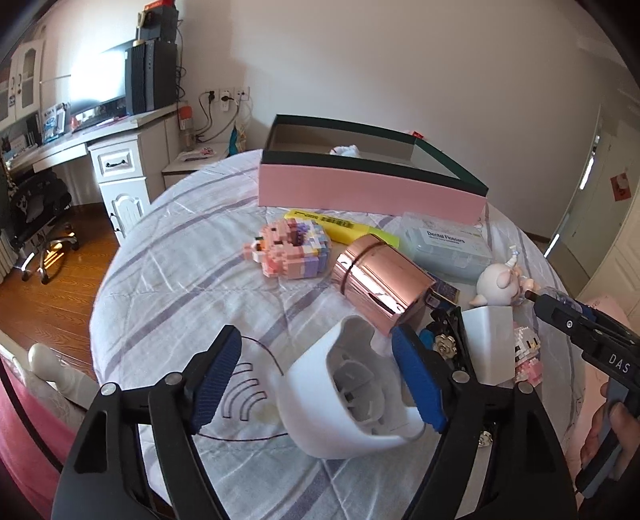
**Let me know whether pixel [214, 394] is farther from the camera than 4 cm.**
Yes.

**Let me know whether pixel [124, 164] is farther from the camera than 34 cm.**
Yes.

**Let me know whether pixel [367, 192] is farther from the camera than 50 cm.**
No.

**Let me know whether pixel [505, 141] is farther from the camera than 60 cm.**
Yes.

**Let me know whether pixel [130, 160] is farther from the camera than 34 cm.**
Yes.

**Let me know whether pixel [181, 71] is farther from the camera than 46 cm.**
Yes.

